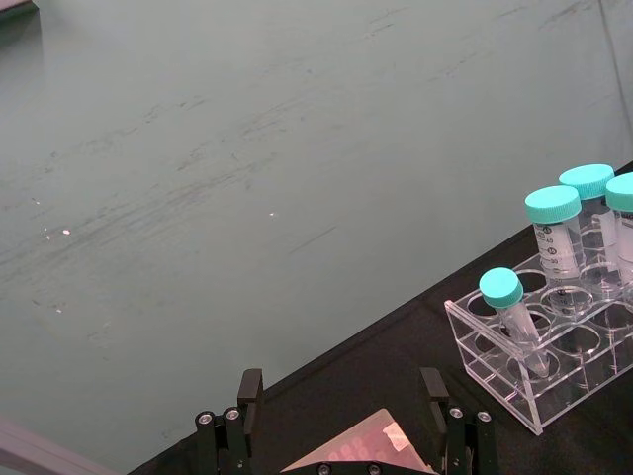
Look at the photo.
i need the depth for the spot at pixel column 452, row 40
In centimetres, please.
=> About 77.9 centimetres
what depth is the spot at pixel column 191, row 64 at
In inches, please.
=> About 25.0 inches
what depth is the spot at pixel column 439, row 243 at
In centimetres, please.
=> About 88.7 centimetres
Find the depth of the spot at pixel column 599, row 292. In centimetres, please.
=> About 30.4 centimetres
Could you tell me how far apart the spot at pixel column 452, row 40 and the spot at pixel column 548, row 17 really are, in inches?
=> About 9.9 inches
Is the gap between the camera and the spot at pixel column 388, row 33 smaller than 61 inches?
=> Yes
